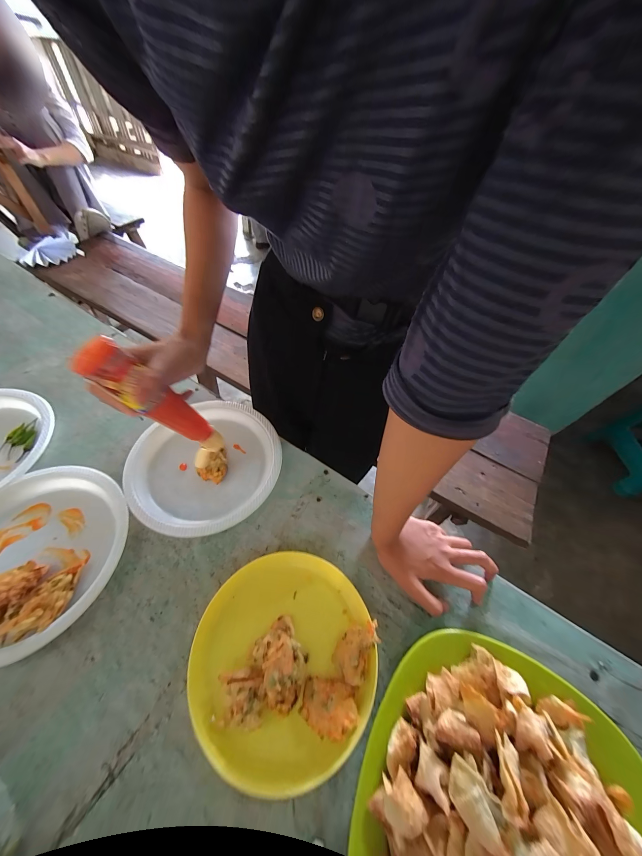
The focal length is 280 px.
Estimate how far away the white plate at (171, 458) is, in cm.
40.1
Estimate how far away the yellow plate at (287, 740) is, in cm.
28.5
